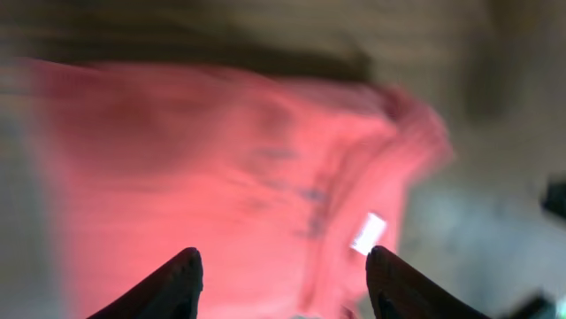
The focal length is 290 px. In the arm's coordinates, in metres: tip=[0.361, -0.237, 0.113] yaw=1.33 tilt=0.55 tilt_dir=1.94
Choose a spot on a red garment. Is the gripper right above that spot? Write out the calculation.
Red garment: at (239, 164)
Where the gripper would land: (207, 185)
Error right in the picture ~ 0.022 m
Error up in the picture ~ 0.014 m
Picture right, in the arm's axes = (cos(yaw), sin(yaw)) = (cos(1.33), sin(1.33)) = (0.238, 0.971)
Picture up, in the arm's axes = (-sin(yaw), cos(yaw)) = (-0.971, 0.238)
Move = error right * picture right + error up * picture up = 0.022 * (0.238, 0.971) + 0.014 * (-0.971, 0.238) = (-0.008, 0.025) m
New position = tip + move = (0.361, -0.237) + (-0.008, 0.025) = (0.353, -0.212) m
Length of the move = sqrt((-0.008)**2 + 0.025**2) = 0.026 m
Lined up (within 0.02 m)? 0.026 >= 0.02, so no
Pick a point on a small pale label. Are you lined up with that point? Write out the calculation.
Small pale label: at (372, 230)
Where the gripper would land: (207, 185)
Error right in the picture ~ 0.120 m
Error up in the picture ~ -0.041 m
Picture right, in the arm's axes = (cos(yaw), sin(yaw)) = (cos(1.33), sin(1.33)) = (0.238, 0.971)
Picture up, in the arm's axes = (-sin(yaw), cos(yaw)) = (-0.971, 0.238)
Move = error right * picture right + error up * picture up = 0.120 * (0.238, 0.971) + (-0.041) * (-0.971, 0.238) = (0.068, 0.107) m
New position = tip + move = (0.361, -0.237) + (0.068, 0.107) = (0.429, -0.130) m
Length of the move = sqrt(0.068**2 + 0.107**2) = 0.127 m
Lined up (within 0.02 m)? 0.127 >= 0.02, so no
